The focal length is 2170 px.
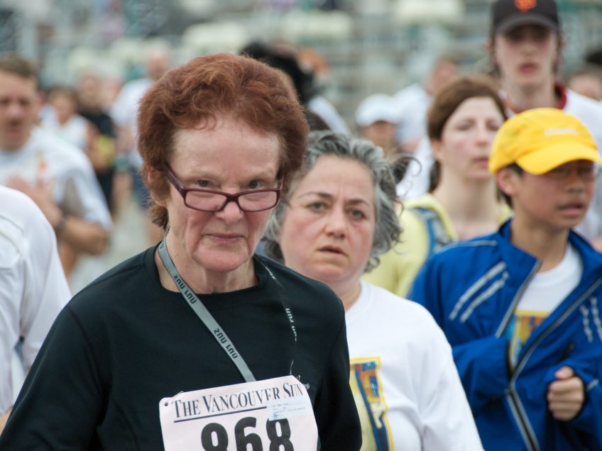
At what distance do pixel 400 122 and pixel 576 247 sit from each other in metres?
17.3

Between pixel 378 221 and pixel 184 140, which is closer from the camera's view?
pixel 184 140

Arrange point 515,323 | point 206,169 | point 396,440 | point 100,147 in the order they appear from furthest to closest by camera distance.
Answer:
point 100,147 > point 515,323 > point 396,440 > point 206,169

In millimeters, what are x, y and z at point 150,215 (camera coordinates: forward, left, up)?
(6123, 424, 29)

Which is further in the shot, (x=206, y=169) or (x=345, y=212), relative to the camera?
(x=345, y=212)

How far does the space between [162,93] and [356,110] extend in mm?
43695

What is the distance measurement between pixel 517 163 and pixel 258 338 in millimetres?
3887

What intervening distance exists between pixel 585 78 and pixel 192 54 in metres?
34.1

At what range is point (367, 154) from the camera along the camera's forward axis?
8.17 meters

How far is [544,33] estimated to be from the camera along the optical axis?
12305 mm

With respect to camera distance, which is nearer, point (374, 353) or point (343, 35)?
point (374, 353)

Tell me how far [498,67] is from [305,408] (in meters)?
7.50

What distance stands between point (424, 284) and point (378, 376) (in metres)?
1.75

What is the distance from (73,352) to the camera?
17.1 ft

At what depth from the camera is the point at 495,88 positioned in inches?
475

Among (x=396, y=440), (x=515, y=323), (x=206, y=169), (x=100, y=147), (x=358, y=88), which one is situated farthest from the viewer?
(x=358, y=88)

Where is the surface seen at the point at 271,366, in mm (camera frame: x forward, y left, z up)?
(5468, 74, -357)

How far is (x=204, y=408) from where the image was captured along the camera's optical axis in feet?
17.3

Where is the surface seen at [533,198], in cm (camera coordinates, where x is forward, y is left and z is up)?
(901, -96, 11)

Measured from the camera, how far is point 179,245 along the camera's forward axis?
18.3 feet

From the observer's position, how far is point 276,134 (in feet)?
18.0

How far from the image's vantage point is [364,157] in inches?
321

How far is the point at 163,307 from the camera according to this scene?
5377mm
